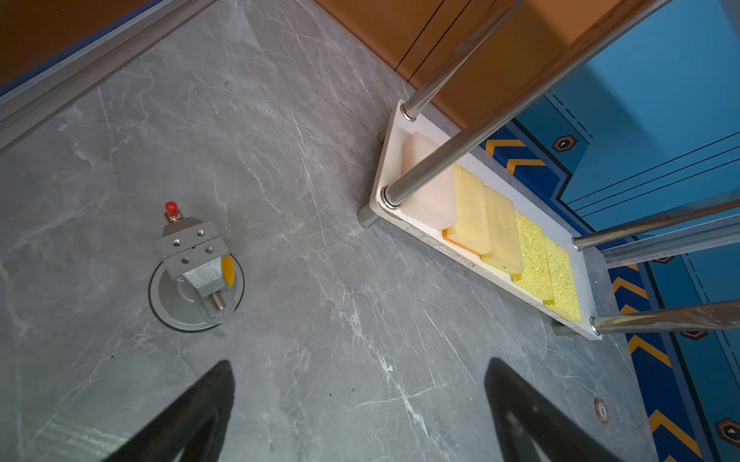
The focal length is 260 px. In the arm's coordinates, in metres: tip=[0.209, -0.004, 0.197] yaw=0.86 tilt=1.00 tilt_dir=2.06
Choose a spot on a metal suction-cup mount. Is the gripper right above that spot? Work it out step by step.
Metal suction-cup mount: at (195, 275)
Going straight down, the gripper lands at: (256, 365)
Error right in the picture ≈ -0.062 m
Error up in the picture ≈ 0.052 m
Picture right, in the arm's axes = (cos(yaw), sin(yaw)) = (cos(0.86), sin(0.86)) = (0.652, 0.758)
Picture up, in the arm's axes = (-sin(yaw), cos(yaw)) = (-0.758, 0.652)
Move = error right * picture right + error up * picture up = -0.062 * (0.652, 0.758) + 0.052 * (-0.758, 0.652) = (-0.080, -0.013) m
New position = tip + move = (0.209, -0.004) + (-0.080, -0.013) = (0.129, -0.017) m
Length of the move = sqrt((-0.080)^2 + (-0.013)^2) = 0.081 m
Lined up (within 0.02 m)? 0.081 >= 0.02, so no
